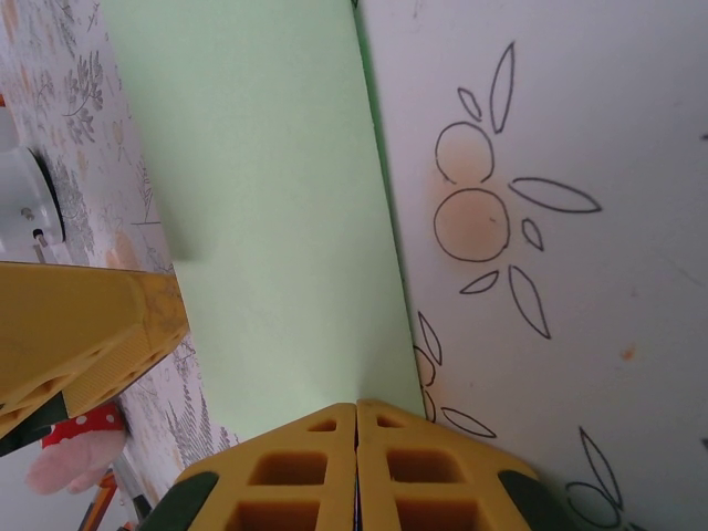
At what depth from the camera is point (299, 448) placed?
2.83 inches

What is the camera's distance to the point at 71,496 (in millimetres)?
619

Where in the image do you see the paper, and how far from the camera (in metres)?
(266, 199), 0.100 metres

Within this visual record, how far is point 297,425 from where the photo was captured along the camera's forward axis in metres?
0.080

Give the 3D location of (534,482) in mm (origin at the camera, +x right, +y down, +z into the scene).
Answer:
(25, 31, 61)

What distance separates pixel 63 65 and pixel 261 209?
19.8cm

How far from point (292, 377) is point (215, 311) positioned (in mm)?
40

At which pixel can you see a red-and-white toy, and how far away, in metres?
[72, 459], 0.355 metres

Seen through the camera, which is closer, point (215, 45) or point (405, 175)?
point (405, 175)

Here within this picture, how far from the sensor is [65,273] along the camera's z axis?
0.358 feet

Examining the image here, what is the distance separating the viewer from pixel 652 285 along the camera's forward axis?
0.047 meters

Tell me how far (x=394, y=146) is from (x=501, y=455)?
0.052 m

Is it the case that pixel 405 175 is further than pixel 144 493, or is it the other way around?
pixel 144 493

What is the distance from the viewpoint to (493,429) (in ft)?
0.227

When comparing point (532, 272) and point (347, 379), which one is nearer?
point (532, 272)

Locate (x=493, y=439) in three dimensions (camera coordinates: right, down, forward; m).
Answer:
(0.022, 0.028, 0.070)

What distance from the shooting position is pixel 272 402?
0.128m

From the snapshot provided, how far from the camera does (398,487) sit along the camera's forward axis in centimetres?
6.1

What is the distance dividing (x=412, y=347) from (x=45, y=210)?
0.389 meters
